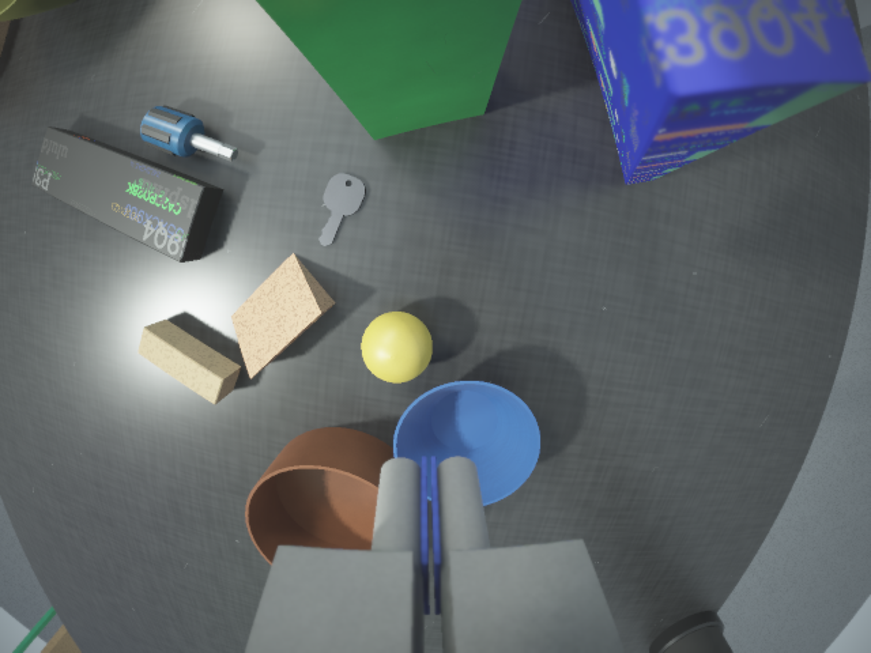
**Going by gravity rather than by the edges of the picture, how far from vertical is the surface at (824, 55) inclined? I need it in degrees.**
66°

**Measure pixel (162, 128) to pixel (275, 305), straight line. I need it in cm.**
13.6 cm

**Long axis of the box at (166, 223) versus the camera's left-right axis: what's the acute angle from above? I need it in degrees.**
24°

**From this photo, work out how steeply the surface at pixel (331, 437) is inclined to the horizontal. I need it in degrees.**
88°

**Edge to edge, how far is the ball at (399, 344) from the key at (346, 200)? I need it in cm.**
5.3 cm

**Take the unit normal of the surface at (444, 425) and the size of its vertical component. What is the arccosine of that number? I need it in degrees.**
0°

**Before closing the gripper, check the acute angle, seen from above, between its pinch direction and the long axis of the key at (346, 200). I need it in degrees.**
65°

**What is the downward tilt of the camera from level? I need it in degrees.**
77°

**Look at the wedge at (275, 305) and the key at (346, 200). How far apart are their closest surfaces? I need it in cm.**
1.7 cm

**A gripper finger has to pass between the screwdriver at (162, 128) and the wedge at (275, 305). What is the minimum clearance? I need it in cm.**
6.9 cm

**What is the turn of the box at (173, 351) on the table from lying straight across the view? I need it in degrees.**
28°

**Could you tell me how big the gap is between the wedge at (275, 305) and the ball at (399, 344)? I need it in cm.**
2.5 cm

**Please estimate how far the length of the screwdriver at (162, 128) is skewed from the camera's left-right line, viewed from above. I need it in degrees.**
26°

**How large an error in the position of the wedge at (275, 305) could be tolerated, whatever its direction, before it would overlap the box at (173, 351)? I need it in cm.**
1.8 cm

